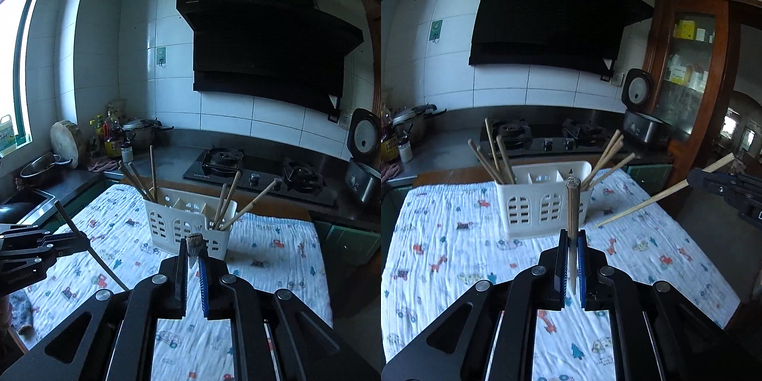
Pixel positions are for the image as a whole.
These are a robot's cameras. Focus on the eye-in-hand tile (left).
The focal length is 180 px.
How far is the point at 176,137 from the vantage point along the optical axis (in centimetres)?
120.4

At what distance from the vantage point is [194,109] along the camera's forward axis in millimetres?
1100

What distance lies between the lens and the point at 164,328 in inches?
10.11

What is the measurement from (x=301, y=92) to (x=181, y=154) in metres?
0.818

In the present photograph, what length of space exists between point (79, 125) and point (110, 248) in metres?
0.897

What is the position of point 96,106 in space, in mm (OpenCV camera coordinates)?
(-637, -579, 1008)

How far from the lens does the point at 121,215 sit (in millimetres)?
550

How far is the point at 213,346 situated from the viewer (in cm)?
22.4

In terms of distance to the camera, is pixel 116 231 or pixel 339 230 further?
pixel 339 230

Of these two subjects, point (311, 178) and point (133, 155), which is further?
point (133, 155)

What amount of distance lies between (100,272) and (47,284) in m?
0.158

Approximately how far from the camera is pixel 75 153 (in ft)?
2.665

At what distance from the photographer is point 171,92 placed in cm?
108.0

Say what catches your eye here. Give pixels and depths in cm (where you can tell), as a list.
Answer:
- gas hob [258,173]
- rice cooker [367,176]
- white slotted utensil holder [188,226]: 35.7 cm
- sink [24,202]
- grey sock [23,311]

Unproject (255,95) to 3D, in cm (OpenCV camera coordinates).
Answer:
(36.6, -54.4, 87.8)

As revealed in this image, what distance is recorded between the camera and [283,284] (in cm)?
33.2

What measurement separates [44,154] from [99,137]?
14.61 inches

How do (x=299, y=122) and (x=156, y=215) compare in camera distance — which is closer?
(x=156, y=215)
